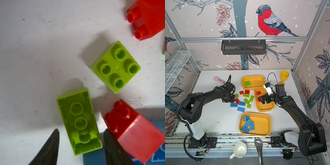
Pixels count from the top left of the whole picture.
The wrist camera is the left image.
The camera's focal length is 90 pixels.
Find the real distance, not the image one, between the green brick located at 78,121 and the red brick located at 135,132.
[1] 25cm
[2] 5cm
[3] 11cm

[2]

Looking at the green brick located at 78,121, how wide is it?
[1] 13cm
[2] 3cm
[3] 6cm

[2]

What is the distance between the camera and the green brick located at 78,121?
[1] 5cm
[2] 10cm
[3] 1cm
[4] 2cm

[2]

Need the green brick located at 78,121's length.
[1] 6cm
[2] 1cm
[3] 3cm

[1]

